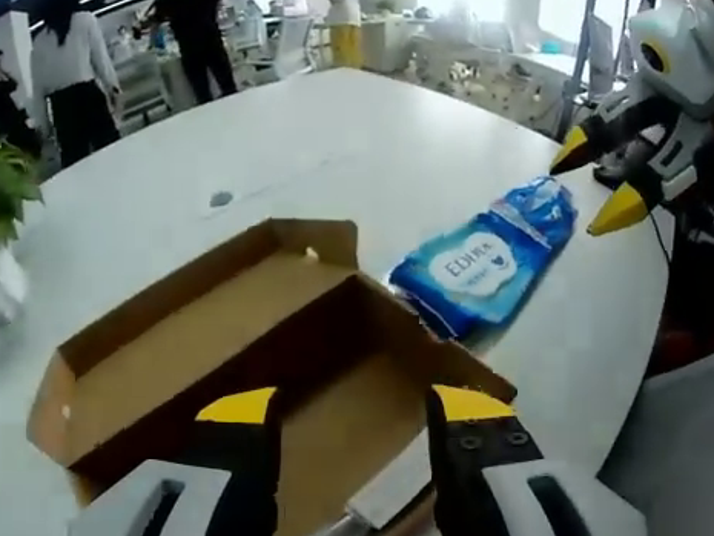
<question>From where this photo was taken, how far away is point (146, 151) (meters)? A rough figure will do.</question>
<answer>About 0.64 meters</answer>
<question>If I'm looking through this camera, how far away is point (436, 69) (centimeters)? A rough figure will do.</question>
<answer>About 333 centimeters</answer>
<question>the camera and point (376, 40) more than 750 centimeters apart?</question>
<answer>No</answer>
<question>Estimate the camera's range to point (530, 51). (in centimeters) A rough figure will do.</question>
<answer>About 262 centimeters</answer>
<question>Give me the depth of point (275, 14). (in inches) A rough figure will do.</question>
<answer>About 112 inches</answer>
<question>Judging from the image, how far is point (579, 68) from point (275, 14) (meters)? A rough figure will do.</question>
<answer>About 3.61 meters</answer>
